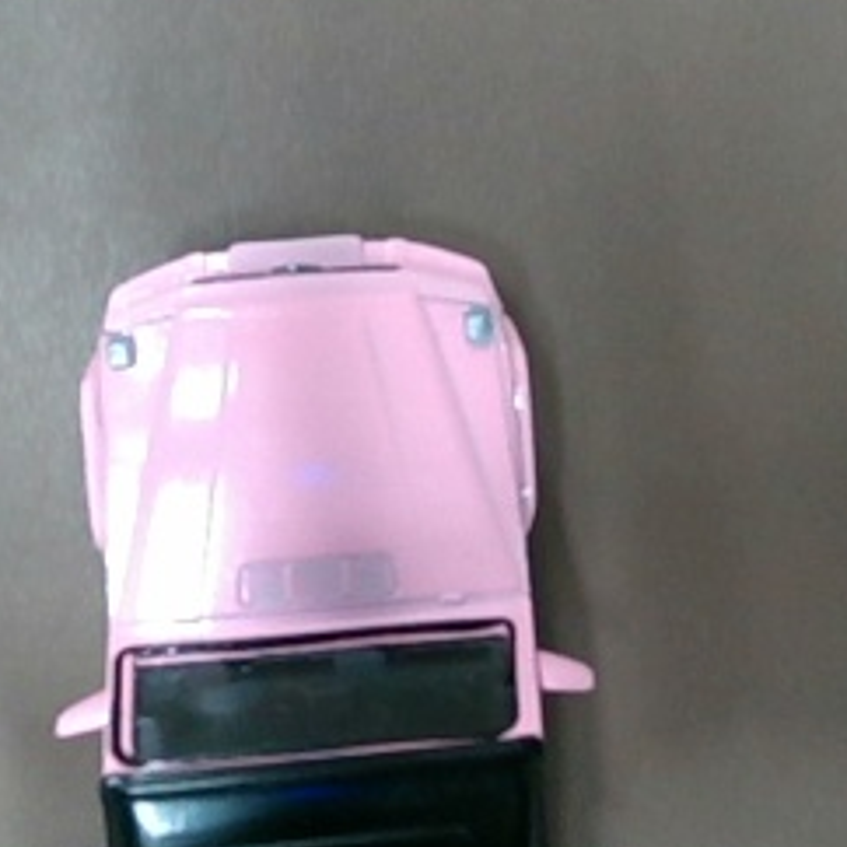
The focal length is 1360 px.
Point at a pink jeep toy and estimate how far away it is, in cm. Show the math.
Location: (302, 404)
Edge pixels: (282, 243), (330, 755)
Span in pixels = √((330 - 282)² + (755 - 243)²) = 514 px
Real span ≈ 5.6 cm
Depth = focal length · real span / span in pixels = 1360 · 5.6 / 514 = 14.8 cm
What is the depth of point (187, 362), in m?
0.147
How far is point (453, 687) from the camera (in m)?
0.142
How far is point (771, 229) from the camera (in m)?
0.182
